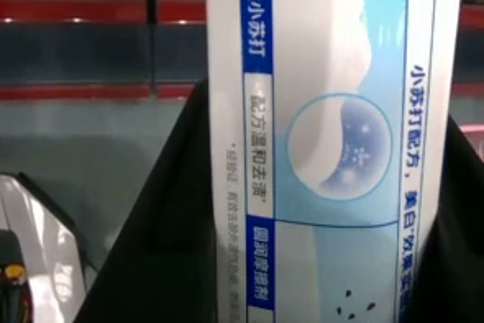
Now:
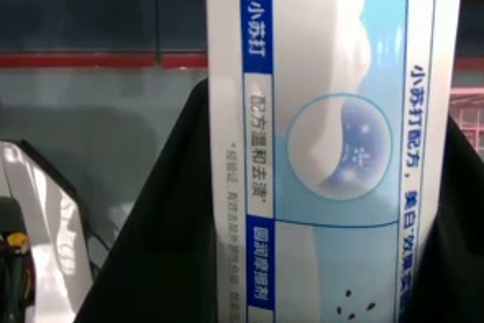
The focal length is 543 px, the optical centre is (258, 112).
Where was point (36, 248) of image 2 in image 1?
[34, 279]
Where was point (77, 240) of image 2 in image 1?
[74, 269]
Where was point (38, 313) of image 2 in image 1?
out of view
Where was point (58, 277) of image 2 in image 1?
[55, 306]
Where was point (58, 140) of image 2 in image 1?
[55, 170]
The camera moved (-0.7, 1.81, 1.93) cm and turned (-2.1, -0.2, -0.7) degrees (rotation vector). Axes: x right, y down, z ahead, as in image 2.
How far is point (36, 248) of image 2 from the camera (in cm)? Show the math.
In image 1: (34, 279)
Lens distortion: small
Corrected for the turn = (34, 279) rotated by (2.1, 0.2, 0.7) degrees = (37, 255)
Disparity in y = 255 - 248 = 7 px, too small to triangulate
Depth by eye ≈ 85.5 cm
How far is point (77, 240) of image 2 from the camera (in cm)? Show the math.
In image 1: (74, 269)
Lens distortion: small
Corrected for the turn = (74, 269) rotated by (2.1, 0.2, 0.7) degrees = (76, 245)
Disparity in y = 245 - 240 = 5 px, too small to triangulate
Depth by eye ≈ 86.6 cm
